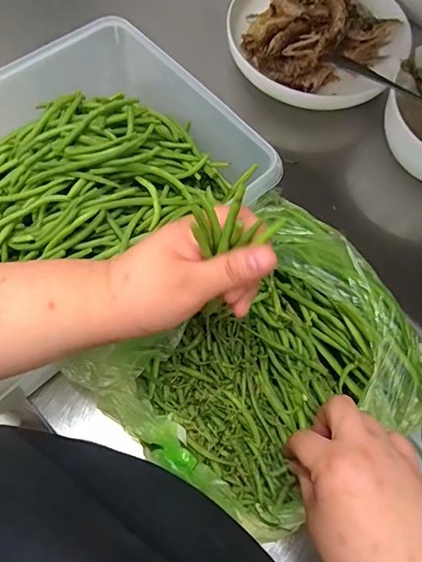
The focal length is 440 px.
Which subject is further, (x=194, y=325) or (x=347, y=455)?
(x=194, y=325)

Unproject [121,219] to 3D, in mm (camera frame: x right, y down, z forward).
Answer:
(-82, -57, 402)

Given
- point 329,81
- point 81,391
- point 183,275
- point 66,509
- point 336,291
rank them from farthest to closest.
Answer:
1. point 329,81
2. point 81,391
3. point 336,291
4. point 183,275
5. point 66,509

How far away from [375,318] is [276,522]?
18.0 centimetres

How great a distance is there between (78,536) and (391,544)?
176 millimetres

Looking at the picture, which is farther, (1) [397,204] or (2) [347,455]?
(1) [397,204]

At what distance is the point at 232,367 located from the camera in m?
0.385

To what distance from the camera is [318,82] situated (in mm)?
540

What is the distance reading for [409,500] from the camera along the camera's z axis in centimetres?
27.3

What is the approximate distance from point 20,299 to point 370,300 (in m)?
0.271

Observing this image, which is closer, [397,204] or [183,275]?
[183,275]

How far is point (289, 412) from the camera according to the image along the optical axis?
37.8cm

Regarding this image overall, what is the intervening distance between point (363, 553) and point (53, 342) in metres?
0.221

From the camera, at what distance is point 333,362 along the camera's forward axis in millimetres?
388

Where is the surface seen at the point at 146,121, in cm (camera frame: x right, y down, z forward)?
(-6.4, -15.6, 42.8)

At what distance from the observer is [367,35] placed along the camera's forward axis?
0.560 metres

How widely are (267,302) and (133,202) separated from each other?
15.4cm

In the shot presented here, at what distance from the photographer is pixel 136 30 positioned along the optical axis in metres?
0.464

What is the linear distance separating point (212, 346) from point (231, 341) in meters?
0.018

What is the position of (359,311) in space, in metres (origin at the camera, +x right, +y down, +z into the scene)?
(0.124, 0.026, 0.369)

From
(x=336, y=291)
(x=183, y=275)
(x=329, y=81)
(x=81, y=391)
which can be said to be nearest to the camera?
(x=183, y=275)

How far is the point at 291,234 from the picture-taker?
39.6 cm

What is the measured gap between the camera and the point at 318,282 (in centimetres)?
36.6
